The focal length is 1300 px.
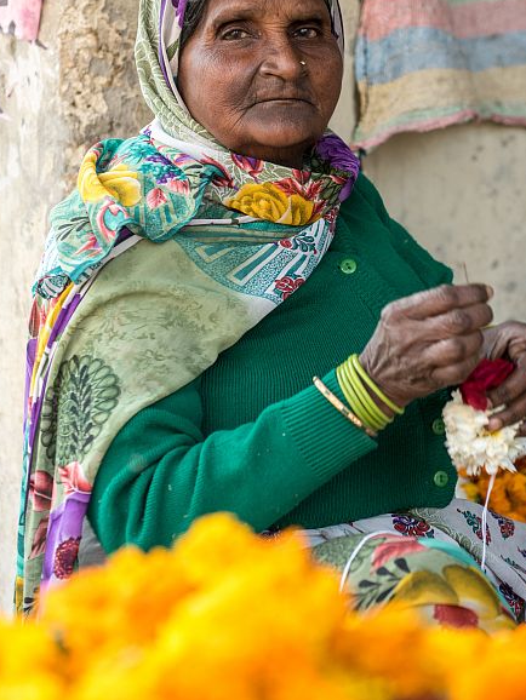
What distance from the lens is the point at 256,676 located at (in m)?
0.97

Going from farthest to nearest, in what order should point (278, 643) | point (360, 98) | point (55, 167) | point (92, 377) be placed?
1. point (360, 98)
2. point (55, 167)
3. point (92, 377)
4. point (278, 643)

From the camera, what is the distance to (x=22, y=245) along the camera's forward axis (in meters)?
3.08

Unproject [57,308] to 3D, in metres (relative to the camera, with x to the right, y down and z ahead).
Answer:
(-0.36, -0.07, 2.32)

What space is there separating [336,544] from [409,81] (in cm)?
187

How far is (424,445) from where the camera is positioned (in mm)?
2368

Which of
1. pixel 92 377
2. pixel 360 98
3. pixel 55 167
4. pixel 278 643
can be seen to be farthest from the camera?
pixel 360 98

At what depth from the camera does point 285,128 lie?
240cm

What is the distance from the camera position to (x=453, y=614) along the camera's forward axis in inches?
69.1

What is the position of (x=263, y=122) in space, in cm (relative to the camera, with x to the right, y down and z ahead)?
(0, -42, 241)

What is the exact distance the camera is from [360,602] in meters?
1.82

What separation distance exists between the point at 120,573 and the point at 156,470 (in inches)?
34.1

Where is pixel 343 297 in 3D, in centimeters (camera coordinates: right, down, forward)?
(15, -10, 243)

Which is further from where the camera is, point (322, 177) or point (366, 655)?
point (322, 177)

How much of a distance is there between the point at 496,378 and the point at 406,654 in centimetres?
109

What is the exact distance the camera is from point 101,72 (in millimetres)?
2953

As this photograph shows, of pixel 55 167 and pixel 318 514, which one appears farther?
pixel 55 167

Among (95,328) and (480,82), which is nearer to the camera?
(95,328)

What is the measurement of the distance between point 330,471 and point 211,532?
0.83 meters

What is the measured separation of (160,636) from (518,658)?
295 millimetres

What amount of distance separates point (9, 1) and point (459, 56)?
4.29 ft

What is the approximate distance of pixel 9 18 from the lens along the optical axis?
302 cm

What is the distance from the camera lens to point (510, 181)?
3.90 meters
